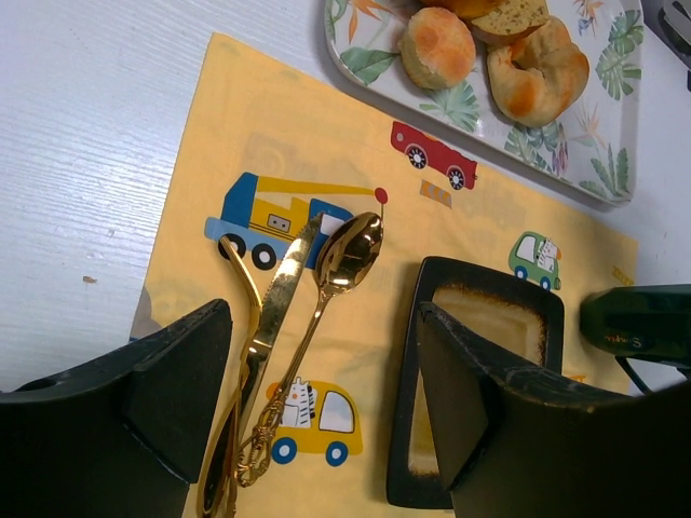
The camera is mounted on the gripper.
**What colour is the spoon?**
The spoon is gold.

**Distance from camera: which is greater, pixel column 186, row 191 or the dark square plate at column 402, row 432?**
The dark square plate at column 402, row 432.

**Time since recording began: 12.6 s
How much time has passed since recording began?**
12.6 seconds have passed since recording began.

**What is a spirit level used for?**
A spirit level is used to check whether a surface is perfectly horizontal or vertical.

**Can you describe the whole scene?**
A placemat printed with cartoon vehicles lies on a pale table, with shiny cutlery and a dark-rimmed rectangular dish on it. A tray with a leafy pattern holds pieces of bread at the top, and a dark green object sits at the right. Two black gripper fingers reach in from the bottom.

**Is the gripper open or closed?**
The gripper is open, with a wide gap between its two fingers.

